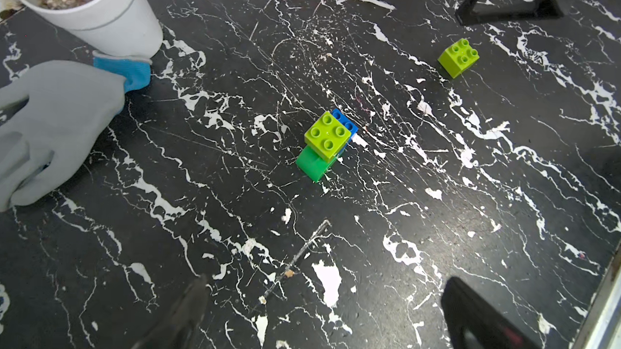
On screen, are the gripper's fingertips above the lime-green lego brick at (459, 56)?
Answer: No.
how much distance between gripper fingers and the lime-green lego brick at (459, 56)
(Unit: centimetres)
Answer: The fingertips are 30.3 cm from the lime-green lego brick at (459, 56).
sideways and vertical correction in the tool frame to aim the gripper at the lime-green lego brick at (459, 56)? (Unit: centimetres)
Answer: The in-plane displacement from the gripper axis to the lime-green lego brick at (459, 56) amounts to 16.1 cm to the right and 5.3 cm up.
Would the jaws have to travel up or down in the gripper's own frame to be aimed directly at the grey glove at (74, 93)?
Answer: In the gripper's own frame, pointing straight at the grey glove at (74, 93) requires the gripper to move up.
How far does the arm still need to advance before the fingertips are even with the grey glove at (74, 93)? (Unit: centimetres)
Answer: 18.6 cm or so.
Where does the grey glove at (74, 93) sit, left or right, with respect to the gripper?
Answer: Left!
